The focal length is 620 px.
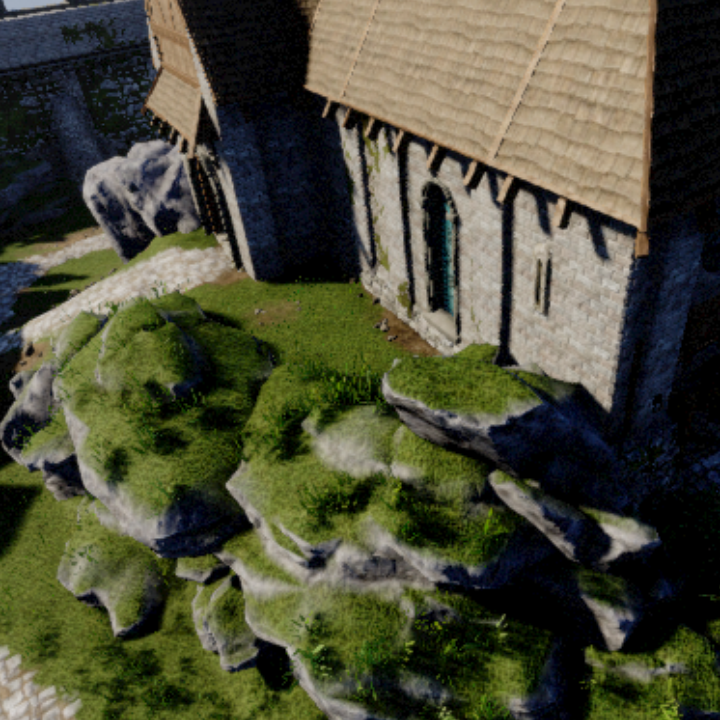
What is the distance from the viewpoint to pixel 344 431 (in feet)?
41.8

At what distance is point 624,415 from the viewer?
12286 mm

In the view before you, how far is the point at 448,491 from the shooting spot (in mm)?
11376

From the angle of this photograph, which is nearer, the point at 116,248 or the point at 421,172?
the point at 421,172

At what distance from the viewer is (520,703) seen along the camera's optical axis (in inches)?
420

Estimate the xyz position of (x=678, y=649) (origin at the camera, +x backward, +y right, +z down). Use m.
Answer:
(-11.11, 5.62, 5.03)

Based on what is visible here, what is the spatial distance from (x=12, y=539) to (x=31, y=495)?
1553 millimetres

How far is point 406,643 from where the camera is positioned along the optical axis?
11.3m

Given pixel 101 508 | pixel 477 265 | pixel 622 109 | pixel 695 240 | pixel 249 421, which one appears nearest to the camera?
pixel 622 109

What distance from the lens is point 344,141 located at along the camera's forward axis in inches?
667

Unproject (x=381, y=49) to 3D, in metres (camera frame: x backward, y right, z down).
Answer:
(-14.28, 0.52, -7.53)

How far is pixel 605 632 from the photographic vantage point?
442 inches

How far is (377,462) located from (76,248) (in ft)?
92.1

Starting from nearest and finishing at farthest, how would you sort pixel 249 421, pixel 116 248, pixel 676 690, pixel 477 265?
pixel 676 690 < pixel 477 265 < pixel 249 421 < pixel 116 248

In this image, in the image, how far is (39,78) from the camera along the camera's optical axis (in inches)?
1516

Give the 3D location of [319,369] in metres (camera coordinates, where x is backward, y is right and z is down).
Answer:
(-16.16, -1.02, 0.18)

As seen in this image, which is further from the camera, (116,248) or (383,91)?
(116,248)

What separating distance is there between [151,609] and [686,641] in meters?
12.0

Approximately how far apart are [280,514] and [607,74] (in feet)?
32.1

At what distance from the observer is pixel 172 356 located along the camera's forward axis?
1545 cm

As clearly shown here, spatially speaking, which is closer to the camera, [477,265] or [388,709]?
[388,709]

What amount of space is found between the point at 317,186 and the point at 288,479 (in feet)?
35.1

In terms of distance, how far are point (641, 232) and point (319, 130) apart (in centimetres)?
1244
